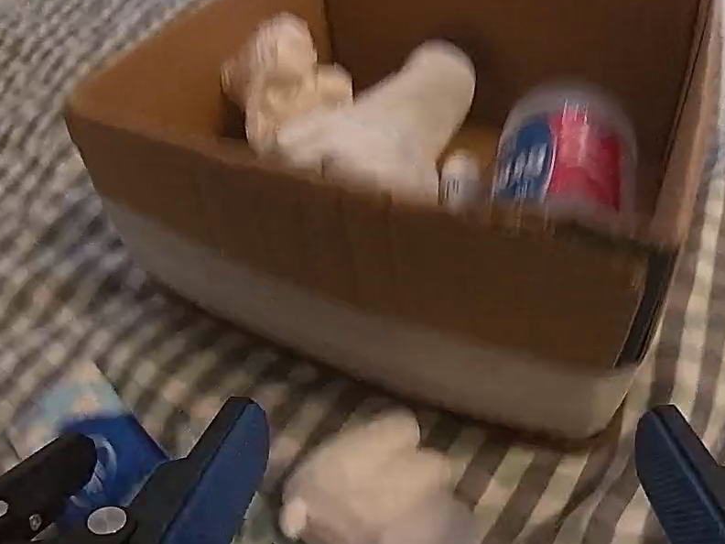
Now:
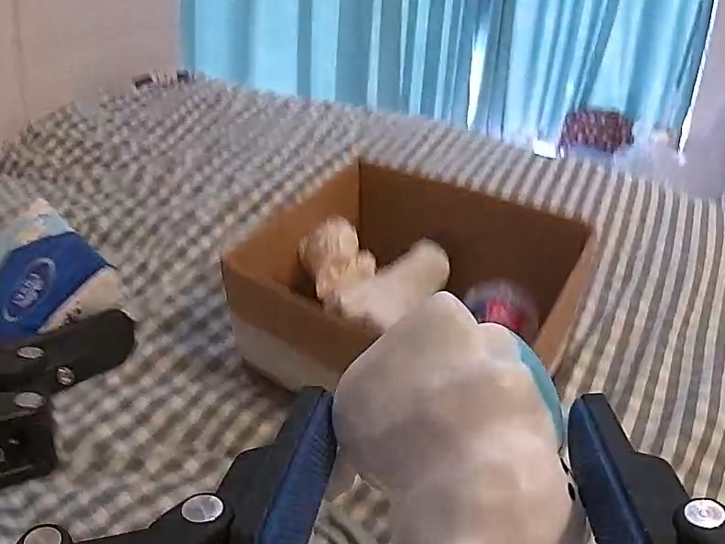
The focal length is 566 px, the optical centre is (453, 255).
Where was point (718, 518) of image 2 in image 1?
on the gripper
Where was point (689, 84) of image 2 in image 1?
out of view
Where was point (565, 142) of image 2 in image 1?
out of view
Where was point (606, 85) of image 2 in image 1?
out of view
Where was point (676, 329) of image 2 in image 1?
out of view
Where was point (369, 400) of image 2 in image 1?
moved
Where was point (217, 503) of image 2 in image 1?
on the gripper
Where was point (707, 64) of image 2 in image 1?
out of view
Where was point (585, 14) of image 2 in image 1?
out of view
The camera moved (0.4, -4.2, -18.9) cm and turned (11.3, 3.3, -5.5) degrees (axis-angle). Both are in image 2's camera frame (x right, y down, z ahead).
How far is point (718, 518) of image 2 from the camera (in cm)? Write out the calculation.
In image 1: it moves with the camera, so can't triangulate
Depth ≈ 6.9 cm
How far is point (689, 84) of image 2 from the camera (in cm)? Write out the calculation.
In image 1: out of view, so can't triangulate
Depth ≈ 208.6 cm
